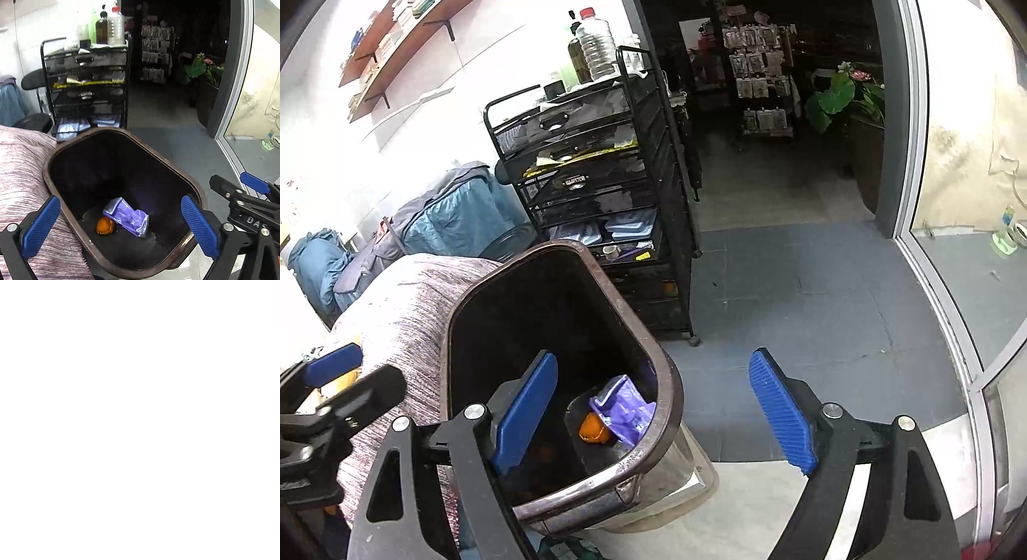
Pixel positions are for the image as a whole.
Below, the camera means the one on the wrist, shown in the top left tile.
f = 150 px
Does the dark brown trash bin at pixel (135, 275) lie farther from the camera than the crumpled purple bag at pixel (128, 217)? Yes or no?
no

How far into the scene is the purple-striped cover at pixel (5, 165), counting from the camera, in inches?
6.7 in

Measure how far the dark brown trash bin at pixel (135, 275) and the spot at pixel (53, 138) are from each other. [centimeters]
41.8 cm

